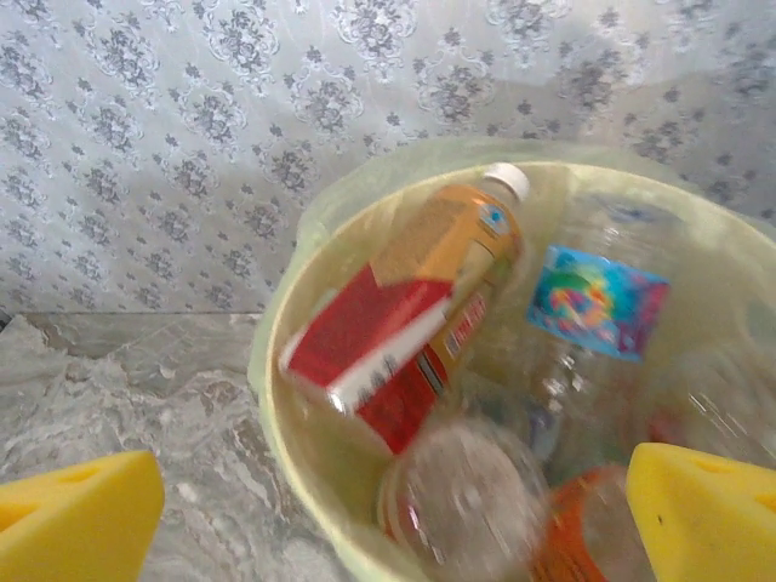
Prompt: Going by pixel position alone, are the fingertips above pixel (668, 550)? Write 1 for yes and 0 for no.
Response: 1

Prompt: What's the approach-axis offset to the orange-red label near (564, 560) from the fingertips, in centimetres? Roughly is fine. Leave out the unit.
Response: 5

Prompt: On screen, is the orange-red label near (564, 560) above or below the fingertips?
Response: below

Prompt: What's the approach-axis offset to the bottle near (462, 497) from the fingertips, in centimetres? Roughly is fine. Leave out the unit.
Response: 6

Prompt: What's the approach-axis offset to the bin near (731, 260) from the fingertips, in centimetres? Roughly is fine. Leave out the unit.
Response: 15

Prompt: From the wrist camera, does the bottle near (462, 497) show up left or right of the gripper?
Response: right

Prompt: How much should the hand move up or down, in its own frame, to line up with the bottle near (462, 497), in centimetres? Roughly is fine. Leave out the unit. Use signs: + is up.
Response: -8

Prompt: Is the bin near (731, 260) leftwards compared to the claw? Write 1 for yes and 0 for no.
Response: 0

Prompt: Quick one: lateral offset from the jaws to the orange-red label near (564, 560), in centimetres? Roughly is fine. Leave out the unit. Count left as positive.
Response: -7

